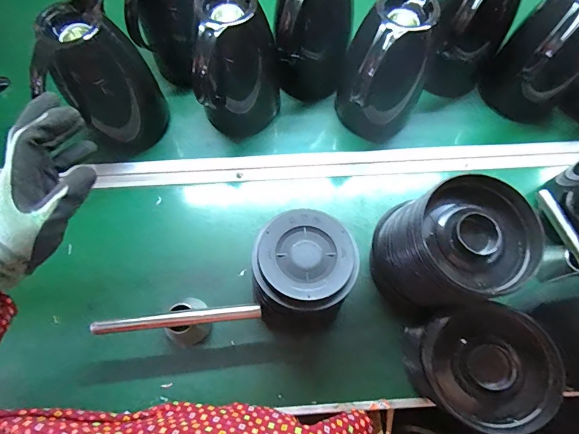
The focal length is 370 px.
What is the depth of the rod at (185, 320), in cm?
45.5
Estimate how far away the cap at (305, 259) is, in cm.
42.6
